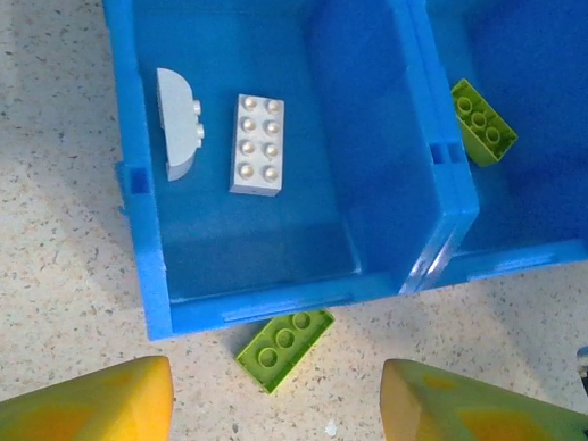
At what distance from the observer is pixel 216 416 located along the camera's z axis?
270 mm

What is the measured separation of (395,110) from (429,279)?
97 millimetres

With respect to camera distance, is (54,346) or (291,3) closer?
(54,346)

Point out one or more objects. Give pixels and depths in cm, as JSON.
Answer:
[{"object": "blue tray", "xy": [258, 294], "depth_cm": 24.0}, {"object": "white brick", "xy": [256, 143], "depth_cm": 29.0}, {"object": "green brick", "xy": [481, 122], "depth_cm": 35.2}]

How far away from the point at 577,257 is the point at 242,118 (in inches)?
9.58

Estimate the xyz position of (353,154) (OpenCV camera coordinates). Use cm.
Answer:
(3.8, -4.3, 29.2)

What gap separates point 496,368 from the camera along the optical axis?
33.5cm

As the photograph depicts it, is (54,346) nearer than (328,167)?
Yes

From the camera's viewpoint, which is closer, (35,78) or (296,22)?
(35,78)

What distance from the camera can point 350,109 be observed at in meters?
0.287

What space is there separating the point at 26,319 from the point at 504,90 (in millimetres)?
381

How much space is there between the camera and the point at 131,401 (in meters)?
0.069

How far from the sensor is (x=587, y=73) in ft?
0.984

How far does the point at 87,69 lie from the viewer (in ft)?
0.951

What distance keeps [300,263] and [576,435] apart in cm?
24.3

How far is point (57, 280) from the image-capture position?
258 millimetres

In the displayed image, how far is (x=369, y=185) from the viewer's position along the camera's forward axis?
0.278 meters

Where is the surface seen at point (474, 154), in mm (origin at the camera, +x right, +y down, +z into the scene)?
(141, -52, 352)
